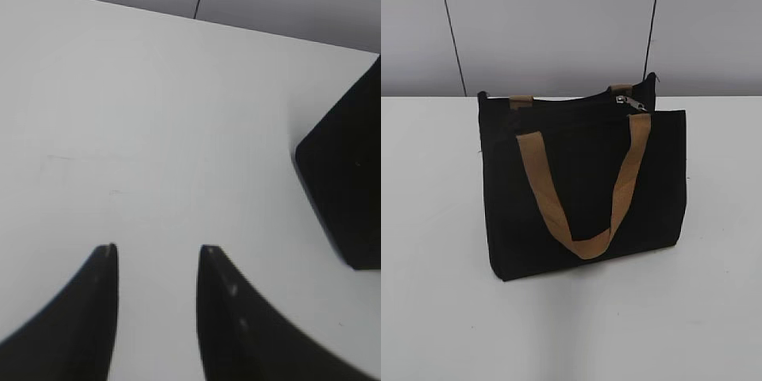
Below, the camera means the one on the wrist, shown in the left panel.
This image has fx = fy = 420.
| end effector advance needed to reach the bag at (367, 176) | 234 millimeters |
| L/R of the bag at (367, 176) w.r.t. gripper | right |
